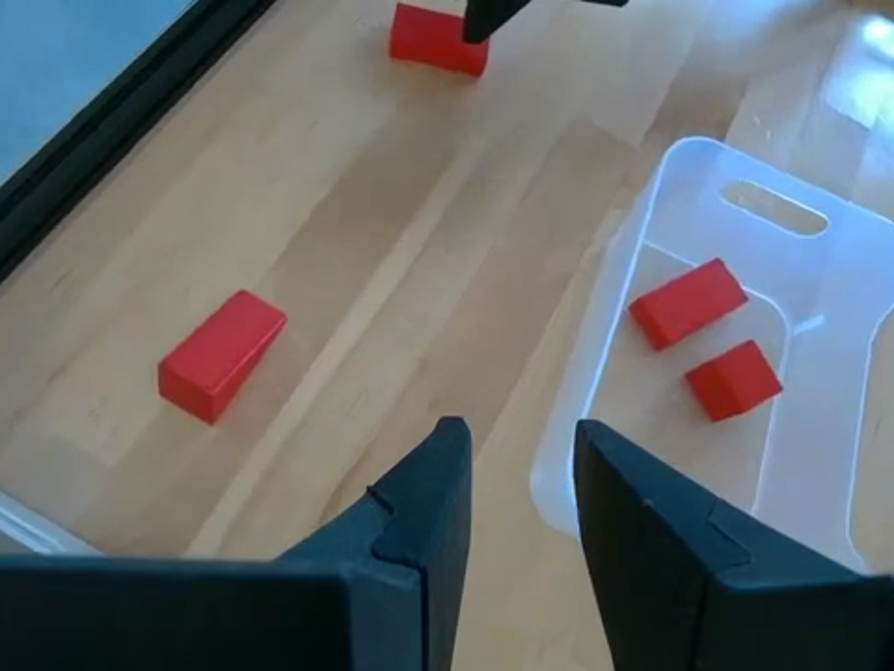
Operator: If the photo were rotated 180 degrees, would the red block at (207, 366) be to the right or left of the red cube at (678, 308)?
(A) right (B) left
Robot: A
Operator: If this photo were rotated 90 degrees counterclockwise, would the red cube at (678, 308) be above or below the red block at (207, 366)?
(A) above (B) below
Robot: A
